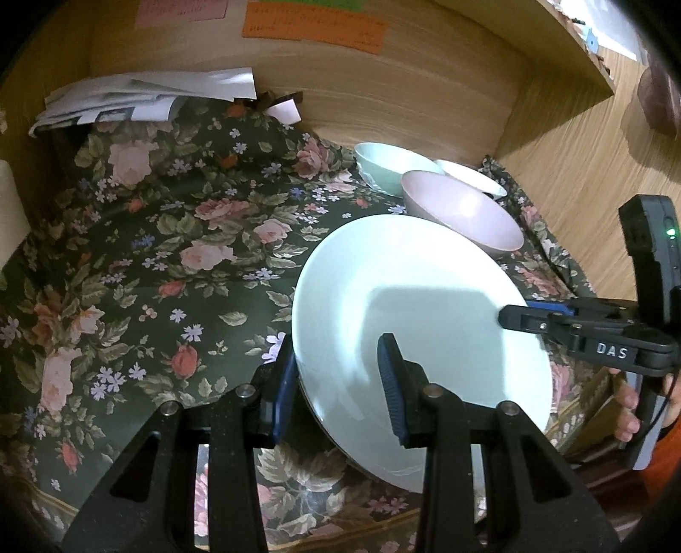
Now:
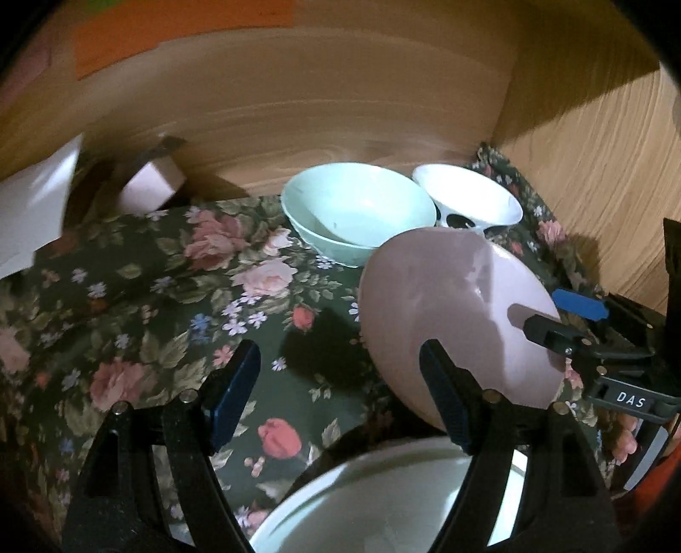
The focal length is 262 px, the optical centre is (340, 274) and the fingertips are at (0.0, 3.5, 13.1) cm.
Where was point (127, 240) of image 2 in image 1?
[270, 129]
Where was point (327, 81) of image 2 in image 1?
[390, 92]
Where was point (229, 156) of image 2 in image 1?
[322, 119]
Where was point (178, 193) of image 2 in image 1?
[297, 124]
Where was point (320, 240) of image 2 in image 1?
[377, 169]
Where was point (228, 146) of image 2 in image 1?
[324, 113]
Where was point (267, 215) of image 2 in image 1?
[342, 157]
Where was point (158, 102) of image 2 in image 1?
[292, 72]
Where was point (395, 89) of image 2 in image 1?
[430, 107]
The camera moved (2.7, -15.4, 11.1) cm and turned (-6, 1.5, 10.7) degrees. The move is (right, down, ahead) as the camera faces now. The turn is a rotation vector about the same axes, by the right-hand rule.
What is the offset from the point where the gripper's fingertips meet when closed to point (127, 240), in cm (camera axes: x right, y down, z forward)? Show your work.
Match in image 1: (270, 129)
Lens distortion: too large to triangulate
Depth ≈ 13.6 cm
Right of the camera ≈ -14.8 cm
Down from the camera ≈ -2.4 cm
From the fingertips = (right, down, depth) − fingertips = (-14.8, -2.4, 13.6) − (0.0, 3.5, 13.1) = (-14.8, -5.9, 0.5) cm
Would the fingertips close on that exact spot? no
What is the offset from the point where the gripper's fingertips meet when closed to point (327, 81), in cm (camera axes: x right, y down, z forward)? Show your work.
Match in image 1: (390, 92)
Lens distortion: too large to triangulate
Depth ≈ 20.4 cm
Right of the camera ≈ -1.2 cm
Down from the camera ≈ -18.7 cm
From the fingertips = (right, down, depth) − fingertips = (-1.2, -18.7, 20.4) − (0.0, 3.5, 13.1) = (-1.2, -22.2, 7.3) cm
Would the fingertips close on that exact spot? no
